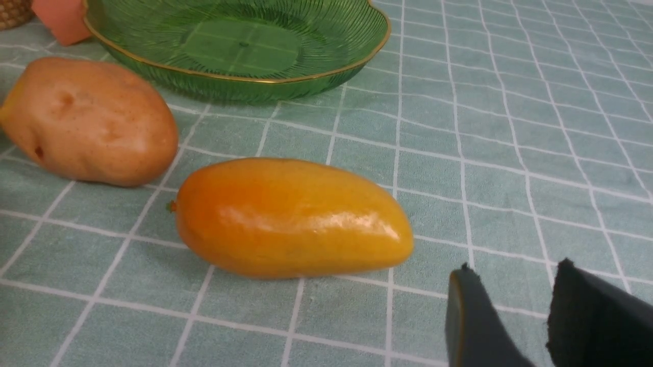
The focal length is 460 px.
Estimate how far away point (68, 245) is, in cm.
24.1
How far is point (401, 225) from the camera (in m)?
0.231
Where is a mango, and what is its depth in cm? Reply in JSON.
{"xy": [291, 216], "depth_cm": 20.9}
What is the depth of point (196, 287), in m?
0.234
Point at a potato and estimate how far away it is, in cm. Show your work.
Location: (89, 120)
Edge pixels: (81, 180), (98, 62)
Size in the image = sqrt((98 - 81)^2 + (180 - 62)^2) = 119 px
Real size ≈ 6.5 cm
Depth = focal length * real size / size in the image = 460 * 6.5 / 119 = 25.1 cm
